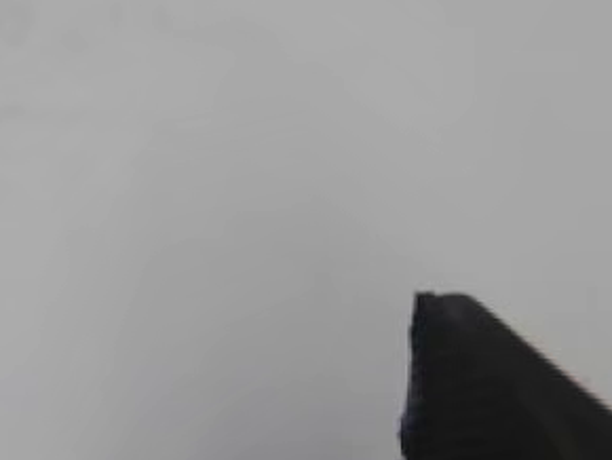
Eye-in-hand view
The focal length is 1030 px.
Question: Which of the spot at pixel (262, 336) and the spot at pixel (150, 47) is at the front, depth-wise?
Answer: The spot at pixel (262, 336), by the look of it.

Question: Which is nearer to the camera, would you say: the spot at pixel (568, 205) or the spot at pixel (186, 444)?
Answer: The spot at pixel (186, 444) is nearer the lens.

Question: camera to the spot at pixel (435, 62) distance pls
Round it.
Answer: The camera is 48 cm from the spot at pixel (435, 62).

